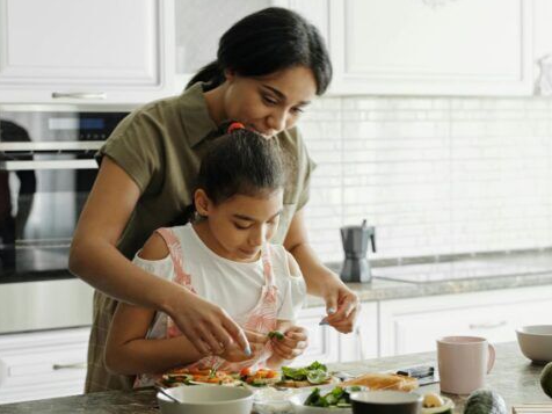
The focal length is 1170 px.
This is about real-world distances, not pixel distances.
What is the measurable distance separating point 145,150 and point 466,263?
8.72ft

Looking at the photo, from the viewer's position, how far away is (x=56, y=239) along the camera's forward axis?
357 cm

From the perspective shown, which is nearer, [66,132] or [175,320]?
[175,320]

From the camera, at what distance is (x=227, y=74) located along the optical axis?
2.28 meters

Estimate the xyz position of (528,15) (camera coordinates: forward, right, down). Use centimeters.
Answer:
(444, 95, -72)

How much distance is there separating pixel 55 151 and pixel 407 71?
52.7 inches

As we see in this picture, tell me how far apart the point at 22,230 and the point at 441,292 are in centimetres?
142

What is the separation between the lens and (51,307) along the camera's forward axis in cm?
350

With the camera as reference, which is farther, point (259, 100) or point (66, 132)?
point (66, 132)

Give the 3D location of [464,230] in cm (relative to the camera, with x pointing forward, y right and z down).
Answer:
(491, 79, 10)

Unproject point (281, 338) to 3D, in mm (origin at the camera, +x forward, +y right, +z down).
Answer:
(2045, 9, 230)

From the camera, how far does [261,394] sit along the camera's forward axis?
185 centimetres

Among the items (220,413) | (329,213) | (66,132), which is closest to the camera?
(220,413)

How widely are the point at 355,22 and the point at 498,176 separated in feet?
4.16

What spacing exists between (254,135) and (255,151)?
1.8 inches

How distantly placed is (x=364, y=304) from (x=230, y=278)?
167cm

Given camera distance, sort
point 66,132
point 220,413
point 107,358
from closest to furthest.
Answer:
point 220,413, point 107,358, point 66,132

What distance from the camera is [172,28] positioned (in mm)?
3640

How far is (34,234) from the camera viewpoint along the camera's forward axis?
3.53 meters

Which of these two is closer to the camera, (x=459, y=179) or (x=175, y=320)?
(x=175, y=320)

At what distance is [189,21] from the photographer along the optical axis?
3.79 meters

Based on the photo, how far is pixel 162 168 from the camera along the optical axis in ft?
7.44

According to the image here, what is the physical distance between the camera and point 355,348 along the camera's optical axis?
12.6ft
